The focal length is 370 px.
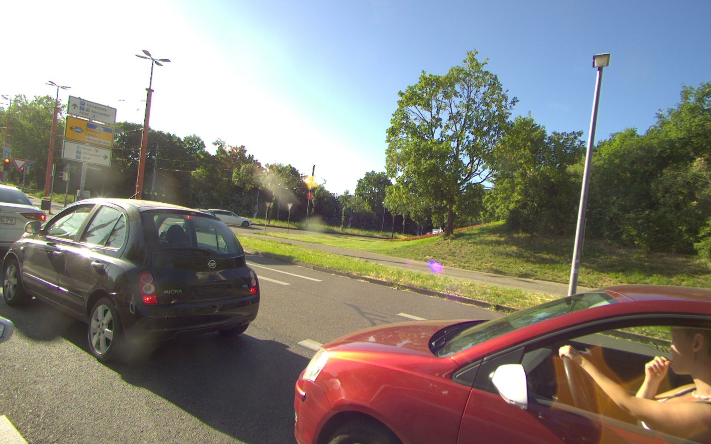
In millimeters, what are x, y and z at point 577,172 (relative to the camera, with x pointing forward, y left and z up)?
(20806, -12536, 3242)

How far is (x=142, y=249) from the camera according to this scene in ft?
11.4

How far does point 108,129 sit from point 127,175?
50.2 m

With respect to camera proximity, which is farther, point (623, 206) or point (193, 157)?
point (193, 157)

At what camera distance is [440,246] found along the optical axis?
22.7 m

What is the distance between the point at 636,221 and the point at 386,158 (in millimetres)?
12933

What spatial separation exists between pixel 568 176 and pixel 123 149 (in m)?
67.2

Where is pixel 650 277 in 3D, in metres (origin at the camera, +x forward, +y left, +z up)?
(14.69, -11.78, -1.75)

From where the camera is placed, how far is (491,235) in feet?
73.6

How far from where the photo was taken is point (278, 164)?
1831 inches

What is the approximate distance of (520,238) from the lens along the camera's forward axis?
20730 mm

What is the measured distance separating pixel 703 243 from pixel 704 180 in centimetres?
323

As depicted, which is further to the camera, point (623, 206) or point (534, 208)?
point (534, 208)

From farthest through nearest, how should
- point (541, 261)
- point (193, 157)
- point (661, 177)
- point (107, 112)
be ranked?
point (193, 157)
point (107, 112)
point (661, 177)
point (541, 261)

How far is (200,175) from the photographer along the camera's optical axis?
77216 mm

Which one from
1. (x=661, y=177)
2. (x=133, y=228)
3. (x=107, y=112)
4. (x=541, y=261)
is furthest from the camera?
(x=107, y=112)

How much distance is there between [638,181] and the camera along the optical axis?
18936 mm

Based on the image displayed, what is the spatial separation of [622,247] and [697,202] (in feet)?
11.0

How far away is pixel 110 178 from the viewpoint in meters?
62.2

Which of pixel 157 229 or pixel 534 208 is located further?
pixel 534 208

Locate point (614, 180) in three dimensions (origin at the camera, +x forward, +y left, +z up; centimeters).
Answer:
(1896, -1335, 257)

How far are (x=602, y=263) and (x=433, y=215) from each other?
95.4ft

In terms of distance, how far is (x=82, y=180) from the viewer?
60.5m
